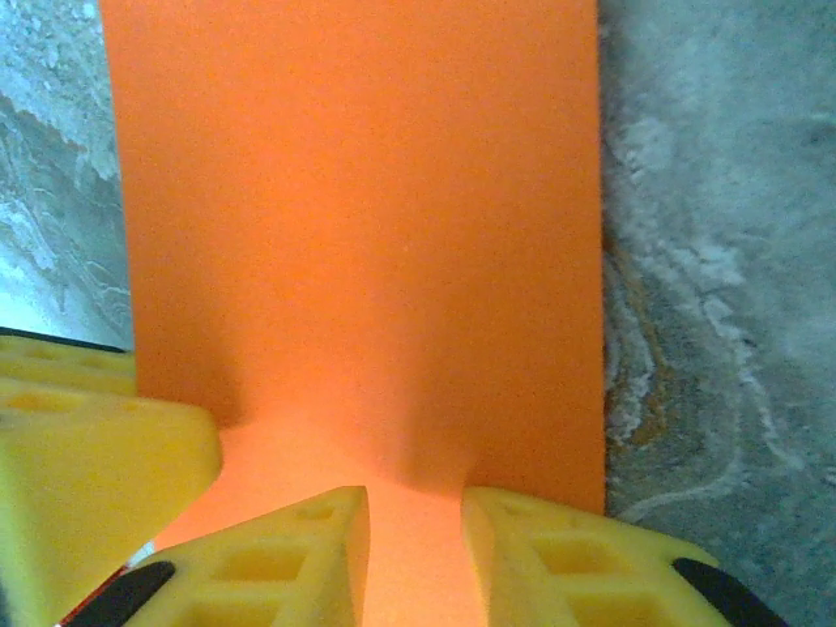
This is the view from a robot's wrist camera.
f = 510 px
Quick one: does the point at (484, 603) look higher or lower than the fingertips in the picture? Lower
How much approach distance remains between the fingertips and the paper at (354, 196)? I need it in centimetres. Approximately 1 cm
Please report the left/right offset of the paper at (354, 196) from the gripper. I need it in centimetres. Left 1 cm
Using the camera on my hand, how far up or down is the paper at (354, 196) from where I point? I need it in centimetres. Up 5 cm
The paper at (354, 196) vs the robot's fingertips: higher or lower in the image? Higher
